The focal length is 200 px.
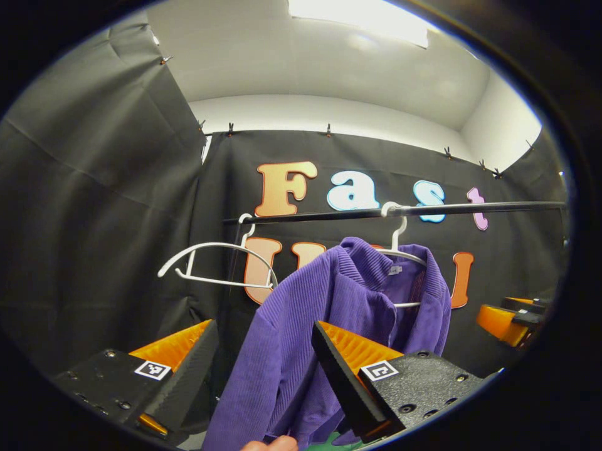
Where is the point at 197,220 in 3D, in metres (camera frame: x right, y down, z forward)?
(-0.489, -0.031, 0.866)

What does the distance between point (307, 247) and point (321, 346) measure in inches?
24.39

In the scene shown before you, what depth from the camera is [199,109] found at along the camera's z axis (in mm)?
1969

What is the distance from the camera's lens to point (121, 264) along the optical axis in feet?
1.350

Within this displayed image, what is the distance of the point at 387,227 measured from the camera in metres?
0.750

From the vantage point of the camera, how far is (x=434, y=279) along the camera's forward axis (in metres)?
0.280

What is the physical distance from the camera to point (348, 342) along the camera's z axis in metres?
0.108

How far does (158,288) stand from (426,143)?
262.6 cm

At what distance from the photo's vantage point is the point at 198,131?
895 millimetres

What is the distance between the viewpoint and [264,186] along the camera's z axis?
88.5cm

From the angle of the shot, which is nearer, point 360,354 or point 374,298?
point 360,354

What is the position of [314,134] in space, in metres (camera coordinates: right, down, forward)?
(0.090, -0.552, 0.984)

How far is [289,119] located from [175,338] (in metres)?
2.354

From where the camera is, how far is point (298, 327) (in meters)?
0.213

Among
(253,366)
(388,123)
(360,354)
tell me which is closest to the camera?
(360,354)

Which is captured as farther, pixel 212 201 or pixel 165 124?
pixel 212 201
